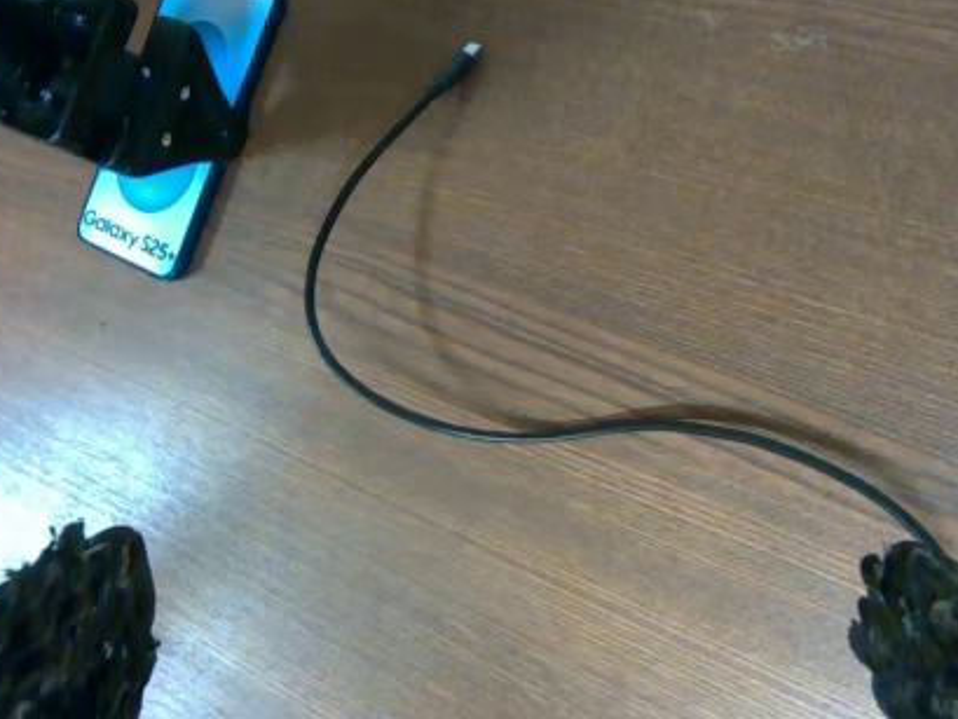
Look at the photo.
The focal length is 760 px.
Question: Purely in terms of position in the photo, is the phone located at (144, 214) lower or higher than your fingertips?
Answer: higher

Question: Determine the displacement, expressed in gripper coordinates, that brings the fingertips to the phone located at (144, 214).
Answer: left 195 mm / down 52 mm / forward 297 mm

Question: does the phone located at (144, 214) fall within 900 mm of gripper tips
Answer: yes

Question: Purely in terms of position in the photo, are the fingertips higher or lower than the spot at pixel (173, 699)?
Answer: higher

